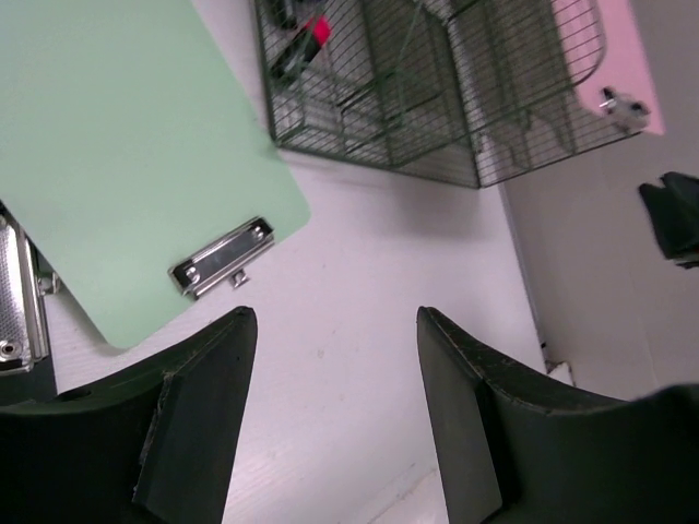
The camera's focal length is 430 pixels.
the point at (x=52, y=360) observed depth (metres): 0.247
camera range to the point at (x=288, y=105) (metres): 0.419
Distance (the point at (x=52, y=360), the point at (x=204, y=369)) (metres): 0.209
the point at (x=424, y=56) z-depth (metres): 0.639
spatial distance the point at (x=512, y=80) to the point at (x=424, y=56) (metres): 0.173
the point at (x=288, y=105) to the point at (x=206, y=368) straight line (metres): 0.371
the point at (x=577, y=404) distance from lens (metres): 0.062
